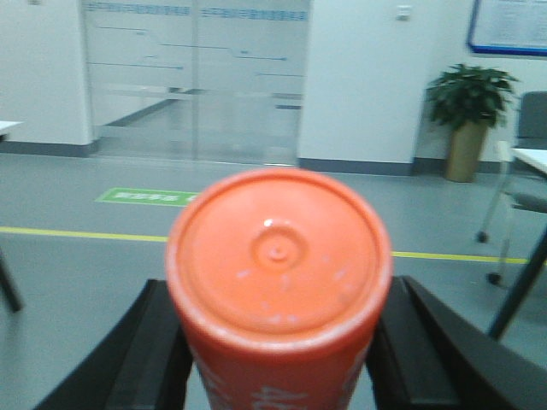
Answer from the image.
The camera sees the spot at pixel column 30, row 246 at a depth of 2.2 m.
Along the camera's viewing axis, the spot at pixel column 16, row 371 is 1.4 m out.
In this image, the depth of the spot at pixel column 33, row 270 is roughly 1.9 m.
